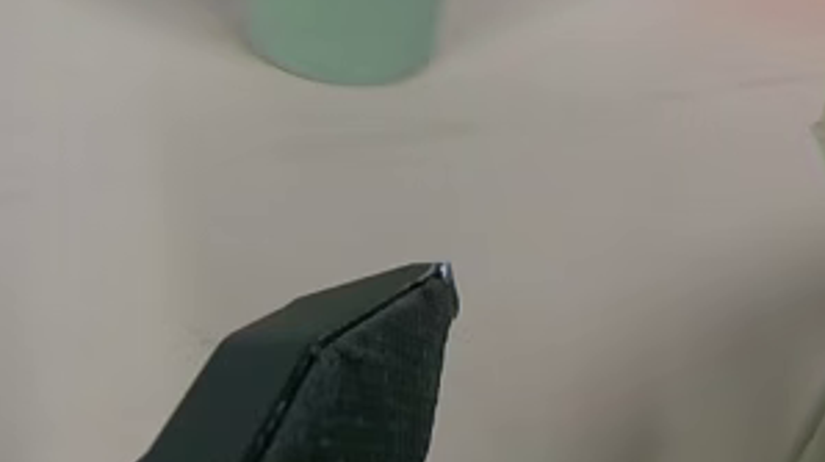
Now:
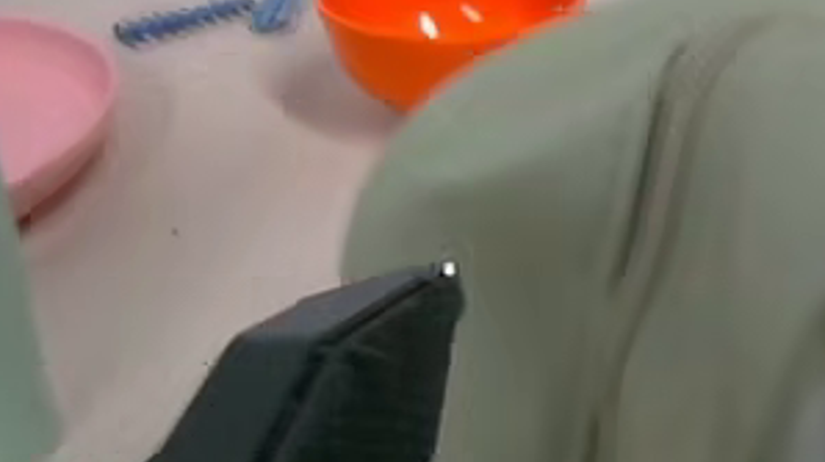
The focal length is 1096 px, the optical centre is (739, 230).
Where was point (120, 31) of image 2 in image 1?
out of view
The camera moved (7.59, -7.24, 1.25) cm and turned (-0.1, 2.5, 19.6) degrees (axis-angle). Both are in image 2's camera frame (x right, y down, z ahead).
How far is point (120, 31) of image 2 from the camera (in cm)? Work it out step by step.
Same point in image 1: out of view, so can't triangulate
Depth by eye ≈ 51.3 cm
